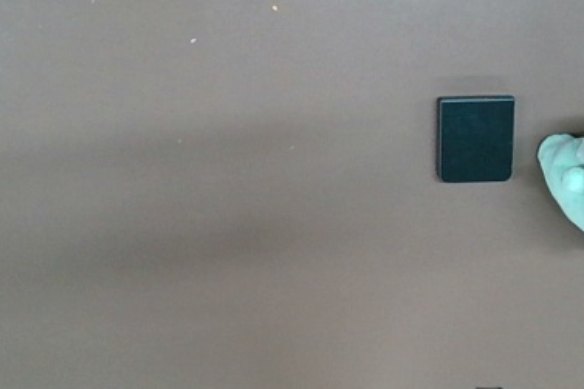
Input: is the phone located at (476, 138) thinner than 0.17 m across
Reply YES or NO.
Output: YES
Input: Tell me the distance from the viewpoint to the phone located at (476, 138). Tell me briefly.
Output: The distance between the lens and the phone located at (476, 138) is 0.584 m.
